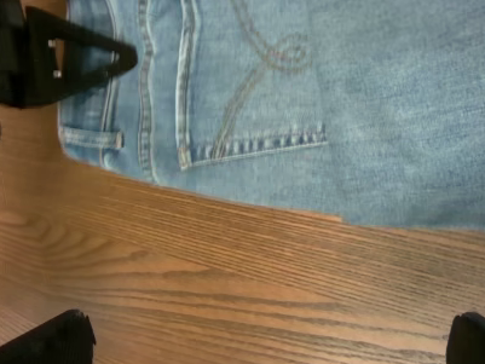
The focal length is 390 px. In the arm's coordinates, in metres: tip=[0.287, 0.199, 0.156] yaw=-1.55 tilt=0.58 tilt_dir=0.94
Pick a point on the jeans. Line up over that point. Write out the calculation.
Jeans: at (387, 99)
Where the gripper would land: (395, 225)
Offset right in the picture ≈ -0.004 m
Offset up in the picture ≈ 0.075 m
Picture right, in the arm's axes = (cos(yaw), sin(yaw)) = (cos(-1.55), sin(-1.55)) = (0.021, -1.000)
Picture up, in the arm's axes = (-sin(yaw), cos(yaw)) = (1.000, 0.021)
Move = offset right * picture right + offset up * picture up = -0.004 * (0.021, -1.000) + 0.075 * (1.000, 0.021) = (0.075, 0.006) m
Target = tip + move = (0.287, 0.199) + (0.075, 0.006) = (0.362, 0.205) m
Distance to move = sqrt(0.075^2 + 0.006^2) = 0.075 m
Lined up to begin with (within 0.02 m)? 0.075 >= 0.02, so no
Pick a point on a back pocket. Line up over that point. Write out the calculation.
Back pocket: at (247, 93)
Where the gripper would land: (395, 225)
Offset right in the picture ≈ -0.105 m
Offset up in the picture ≈ 0.086 m
Picture right, in the arm's axes = (cos(yaw), sin(yaw)) = (cos(-1.55), sin(-1.55)) = (0.021, -1.000)
Picture up, in the arm's axes = (-sin(yaw), cos(yaw)) = (1.000, 0.021)
Move = offset right * picture right + offset up * picture up = -0.105 * (0.021, -1.000) + 0.086 * (1.000, 0.021) = (0.084, 0.107) m
Target = tip + move = (0.287, 0.199) + (0.084, 0.107) = (0.371, 0.306) m
Distance to move = sqrt(0.084^2 + 0.107^2) = 0.136 m
Lined up to begin with (within 0.02 m)? 0.136 >= 0.02, so no
